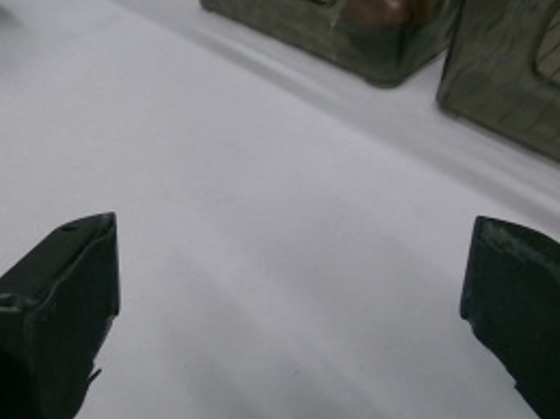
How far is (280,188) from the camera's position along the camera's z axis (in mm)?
186

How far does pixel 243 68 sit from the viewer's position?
0.807ft

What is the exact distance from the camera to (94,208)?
18.4 cm

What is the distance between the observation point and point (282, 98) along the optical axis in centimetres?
22.7

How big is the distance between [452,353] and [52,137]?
19.1 cm

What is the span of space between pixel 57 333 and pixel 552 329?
7.7 cm

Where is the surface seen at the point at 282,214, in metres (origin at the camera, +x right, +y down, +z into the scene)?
(0.000, 0.002, 0.177)

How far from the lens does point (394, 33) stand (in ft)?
0.68

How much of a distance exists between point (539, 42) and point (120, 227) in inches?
6.44

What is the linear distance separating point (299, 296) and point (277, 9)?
0.16m

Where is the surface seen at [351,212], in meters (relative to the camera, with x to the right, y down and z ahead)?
(0.026, 0.001, 0.177)

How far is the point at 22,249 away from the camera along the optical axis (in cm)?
17.1

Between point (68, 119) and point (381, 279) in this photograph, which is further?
point (68, 119)

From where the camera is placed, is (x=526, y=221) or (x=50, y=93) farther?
(x=50, y=93)

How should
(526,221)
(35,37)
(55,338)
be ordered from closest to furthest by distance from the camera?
(55,338), (526,221), (35,37)

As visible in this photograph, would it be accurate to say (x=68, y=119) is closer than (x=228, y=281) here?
No

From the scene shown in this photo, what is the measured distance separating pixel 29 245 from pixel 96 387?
67 mm

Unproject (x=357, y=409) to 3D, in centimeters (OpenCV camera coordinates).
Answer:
(2.1, 5.4, 13.0)

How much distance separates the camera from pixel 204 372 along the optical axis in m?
0.14

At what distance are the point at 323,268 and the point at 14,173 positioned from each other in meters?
0.14

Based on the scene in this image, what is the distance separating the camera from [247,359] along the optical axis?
5.51 inches

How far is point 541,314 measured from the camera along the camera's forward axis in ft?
0.26

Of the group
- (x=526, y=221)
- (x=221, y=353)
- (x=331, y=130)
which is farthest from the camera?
(x=331, y=130)
